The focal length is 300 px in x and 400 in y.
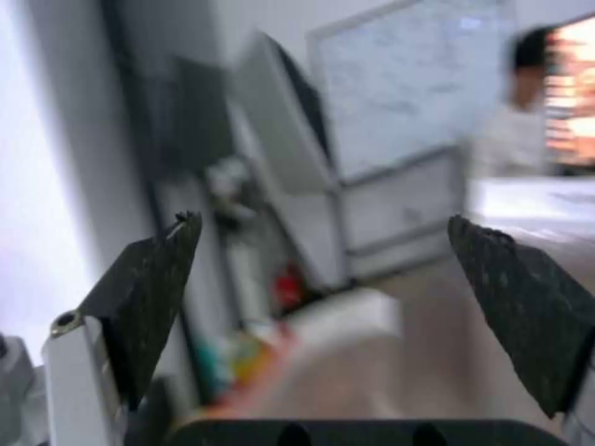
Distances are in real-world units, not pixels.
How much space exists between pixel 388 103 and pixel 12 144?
2.612 m

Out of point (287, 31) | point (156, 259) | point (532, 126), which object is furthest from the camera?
point (287, 31)

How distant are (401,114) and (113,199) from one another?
2.513 m

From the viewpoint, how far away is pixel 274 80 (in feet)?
4.666

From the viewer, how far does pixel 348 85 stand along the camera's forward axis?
105.22 inches

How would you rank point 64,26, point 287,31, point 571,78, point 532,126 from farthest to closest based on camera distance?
point 287,31, point 532,126, point 571,78, point 64,26

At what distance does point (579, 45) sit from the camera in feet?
3.288

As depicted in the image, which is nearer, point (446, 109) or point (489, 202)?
point (489, 202)

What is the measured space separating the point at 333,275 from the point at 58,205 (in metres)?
2.615

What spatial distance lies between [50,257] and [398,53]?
2714 mm

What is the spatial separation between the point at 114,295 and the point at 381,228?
10.032 ft

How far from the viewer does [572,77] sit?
39.91 inches

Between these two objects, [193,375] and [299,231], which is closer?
[193,375]

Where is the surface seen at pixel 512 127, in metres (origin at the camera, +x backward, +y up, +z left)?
(-1.695, 0.396, -1.209)

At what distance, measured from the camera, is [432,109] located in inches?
107.46

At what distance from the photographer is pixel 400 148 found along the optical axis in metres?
2.753

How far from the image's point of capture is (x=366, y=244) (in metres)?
3.023

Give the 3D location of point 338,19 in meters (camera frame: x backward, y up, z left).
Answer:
(-2.430, 1.226, -0.311)

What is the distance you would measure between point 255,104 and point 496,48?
92.95 inches

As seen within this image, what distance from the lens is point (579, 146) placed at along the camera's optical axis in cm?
100.8

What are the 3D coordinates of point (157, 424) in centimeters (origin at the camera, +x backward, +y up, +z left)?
(-62.2, -32.0, 29.7)

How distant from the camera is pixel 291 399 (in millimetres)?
654

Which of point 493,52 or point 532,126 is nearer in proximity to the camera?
point 532,126
